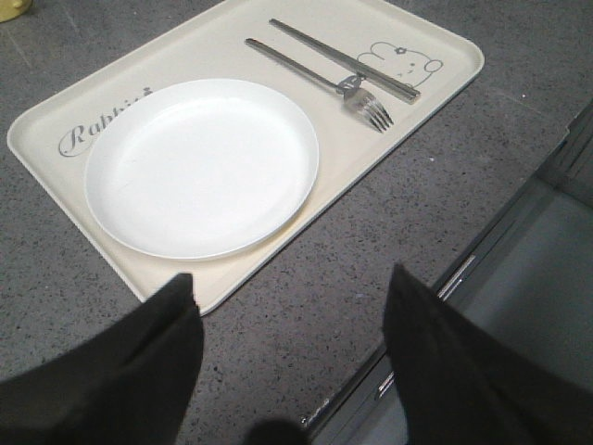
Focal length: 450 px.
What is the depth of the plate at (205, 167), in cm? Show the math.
Real size ≈ 18.2 cm
Edge pixels: (86, 169), (317, 169)
Apparent size = 317 − 86 = 231 px
Distance = focal length × real size / apparent size = 450 × 18.2 / 231 = 35.5 cm
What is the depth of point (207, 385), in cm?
28.1
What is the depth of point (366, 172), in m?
0.369
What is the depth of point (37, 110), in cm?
41.4
